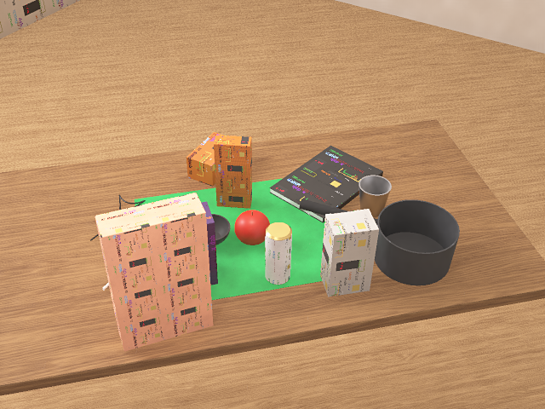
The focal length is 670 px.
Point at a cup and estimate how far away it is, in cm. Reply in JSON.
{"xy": [374, 188], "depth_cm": 158.7}
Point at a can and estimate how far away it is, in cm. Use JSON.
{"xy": [278, 253], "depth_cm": 133.9}
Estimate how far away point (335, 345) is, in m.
2.221
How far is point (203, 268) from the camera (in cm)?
120.8
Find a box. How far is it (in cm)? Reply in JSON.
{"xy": [348, 251], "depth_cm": 130.5}
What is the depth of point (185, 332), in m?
1.297
